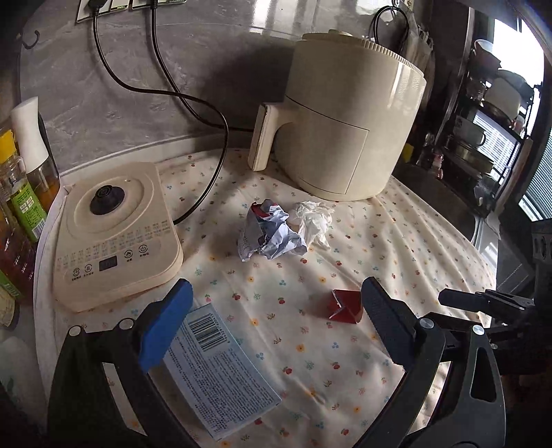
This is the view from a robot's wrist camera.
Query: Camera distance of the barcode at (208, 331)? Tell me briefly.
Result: From the lens, the barcode at (208, 331) is about 14.7cm away.
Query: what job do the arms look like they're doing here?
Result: They seem to be clearing litter and small items off the kitchen counter.
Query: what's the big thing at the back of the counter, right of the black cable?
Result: It's a cream kitchen appliance with a front handle, which looks like an air fryer.
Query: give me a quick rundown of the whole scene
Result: A kitchen counter with a small floral pattern holds a cream appliance with a handle, a flat cream unit with a black knob, and some crumpled wrappers and paper. A black gripper with blue pads is in the foreground by a box with printed text, and another robot arm reaches in from the right. Bottles stand at the left edge and there's a rack of pots on the right.
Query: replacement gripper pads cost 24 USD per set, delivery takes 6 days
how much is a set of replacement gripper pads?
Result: A set of replacement gripper pads costs 24 USD.
